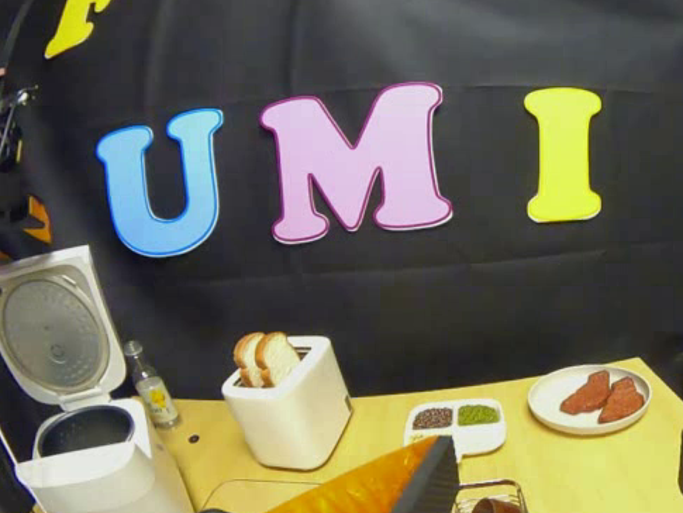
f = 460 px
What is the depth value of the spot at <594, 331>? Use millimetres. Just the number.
840
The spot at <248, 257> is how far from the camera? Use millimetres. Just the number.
917
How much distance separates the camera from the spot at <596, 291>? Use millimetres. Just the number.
826
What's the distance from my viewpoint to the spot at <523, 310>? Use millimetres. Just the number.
851
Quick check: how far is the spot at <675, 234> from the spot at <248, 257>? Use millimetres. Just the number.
923
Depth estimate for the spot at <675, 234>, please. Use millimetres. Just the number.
784
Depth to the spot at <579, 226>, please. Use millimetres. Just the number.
812
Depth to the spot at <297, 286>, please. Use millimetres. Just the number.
911
